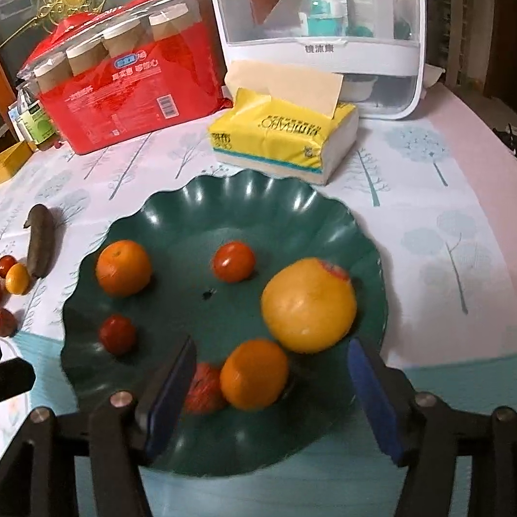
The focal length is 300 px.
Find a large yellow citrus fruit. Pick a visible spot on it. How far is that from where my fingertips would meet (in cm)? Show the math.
Where the fingertips would meet: at (274, 344), depth ≈ 12.9 cm
Large yellow citrus fruit: at (308, 304), depth ≈ 14.8 cm
Ahead = object depth - fingertip depth = 14.8 - 12.9 = 1.9 cm
Right of the fingertips ≈ 1.7 cm
Down from the fingertips ≈ -1.5 cm
Straight-line distance = sqrt(ahead^2 + right^2 + down^2) = sqrt(1.9^2 + 1.7^2 + (-1.5)^2) = 3.0 cm
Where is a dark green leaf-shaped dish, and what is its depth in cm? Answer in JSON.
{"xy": [286, 220], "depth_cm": 23.8}
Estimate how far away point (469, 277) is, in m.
0.194
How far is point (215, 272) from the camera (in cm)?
20.5
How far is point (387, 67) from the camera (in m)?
0.265
